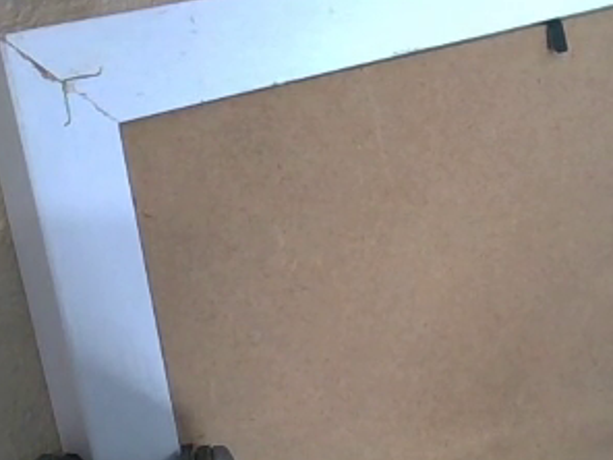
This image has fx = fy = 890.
**Find the distance between the point at (119, 278) and the camera. Roughly is fine.**
0.14 metres.

**the depth at the point at (286, 25)? Roughly is fine.**
0.15 metres.

**What's the camera depth reading for the point at (83, 44)? Roughly is fine.**
0.13 metres.

**How far back from the lens is the point at (440, 146)? Roughly is fine.**
0.18 metres.

